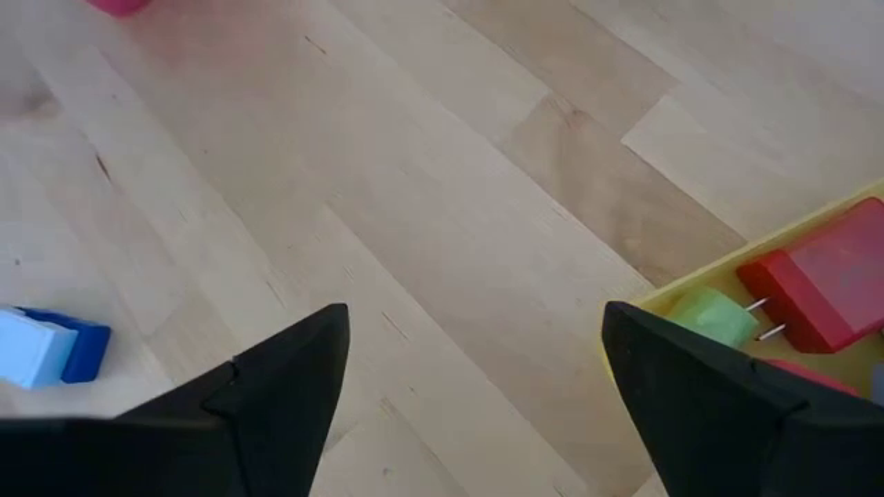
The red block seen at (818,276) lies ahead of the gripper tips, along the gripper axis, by seventy-four millimetres.
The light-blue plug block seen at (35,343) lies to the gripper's left.
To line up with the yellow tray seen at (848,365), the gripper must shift right.
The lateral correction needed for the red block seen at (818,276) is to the right.
